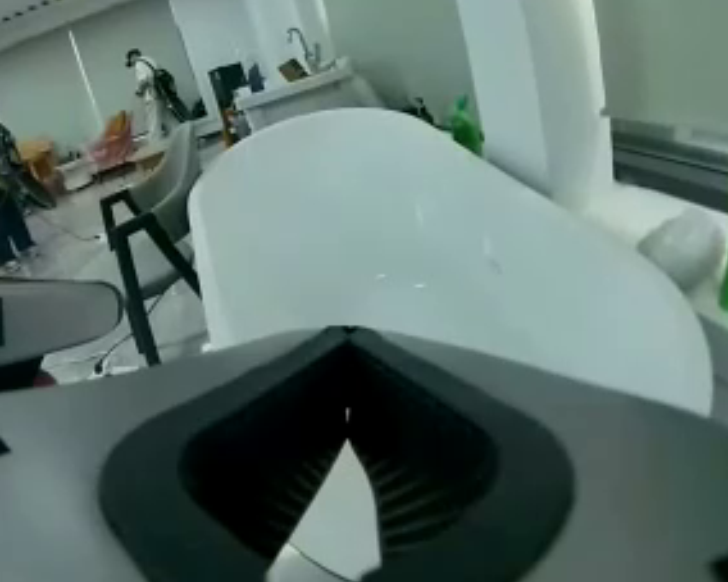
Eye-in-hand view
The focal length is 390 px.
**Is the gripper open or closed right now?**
The gripper looks closed, with its tips meeting.

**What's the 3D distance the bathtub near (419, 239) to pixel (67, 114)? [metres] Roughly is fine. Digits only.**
4.9

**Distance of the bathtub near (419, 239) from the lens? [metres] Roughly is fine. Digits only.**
1.1

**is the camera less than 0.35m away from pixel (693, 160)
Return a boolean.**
false

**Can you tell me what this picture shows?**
A dark gripper is held in front of a smooth white tub-like surface in a bright room, with an armchair, a counter with a faucet and people in the background.

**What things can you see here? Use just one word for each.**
Gripper, bathtub, chair, faucet, counter, person, bottle, floor, wall

